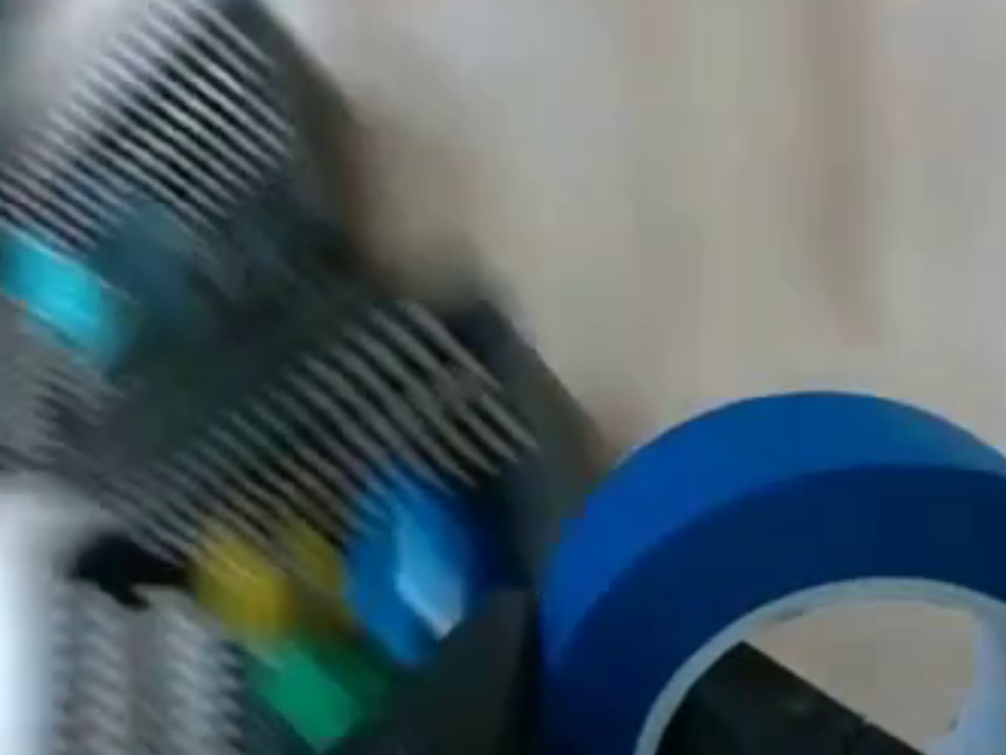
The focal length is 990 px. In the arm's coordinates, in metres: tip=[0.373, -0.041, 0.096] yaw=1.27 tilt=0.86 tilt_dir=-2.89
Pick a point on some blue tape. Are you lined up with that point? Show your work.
Blue tape: at (868, 668)
Where the gripper would land if lowered vertically: (820, 719)
Gap right in the picture ≈ 0.010 m
Gap up in the picture ≈ 0.008 m
Picture right, in the arm's axes = (cos(yaw), sin(yaw)) = (cos(1.27), sin(1.27)) = (0.296, 0.955)
Picture up, in the arm's axes = (-sin(yaw), cos(yaw)) = (-0.955, 0.296)
Move = gap right × picture right + gap up × picture up = 0.010 × (0.296, 0.955) + 0.008 × (-0.955, 0.296) = (-0.005, 0.012) m
New position = tip + move = (0.373, -0.041) + (-0.005, 0.012) = (0.368, -0.029) m
Length of the move = √((-0.005)² + 0.012²) = 0.013 m
Lined up (within 0.02 m)? 0.013 < 0.02, so yes
